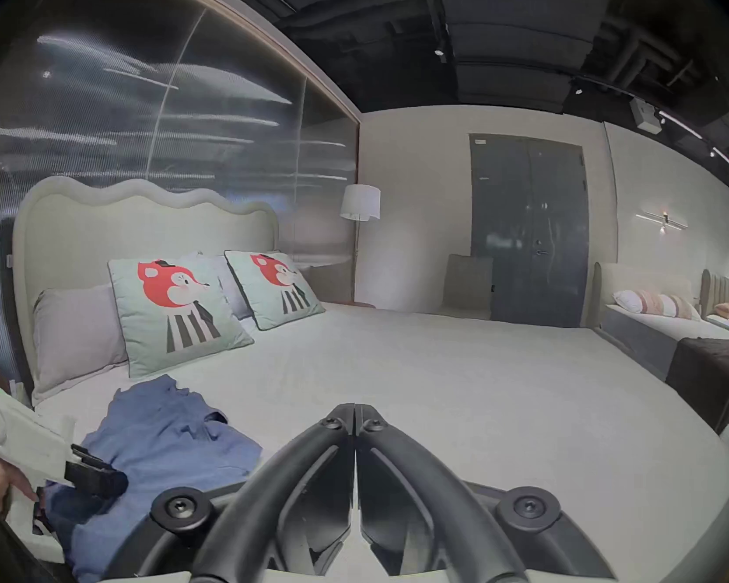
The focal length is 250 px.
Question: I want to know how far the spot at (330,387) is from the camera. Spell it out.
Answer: Fifty-four centimetres

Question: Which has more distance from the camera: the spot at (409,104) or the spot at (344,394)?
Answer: The spot at (409,104)

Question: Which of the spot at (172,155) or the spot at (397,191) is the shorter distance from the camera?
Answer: The spot at (172,155)

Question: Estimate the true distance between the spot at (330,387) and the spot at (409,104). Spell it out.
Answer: Three hundred forty centimetres

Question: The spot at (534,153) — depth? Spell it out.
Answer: Two hundred fifteen centimetres

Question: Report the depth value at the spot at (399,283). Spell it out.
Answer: Two hundred eighty-eight centimetres

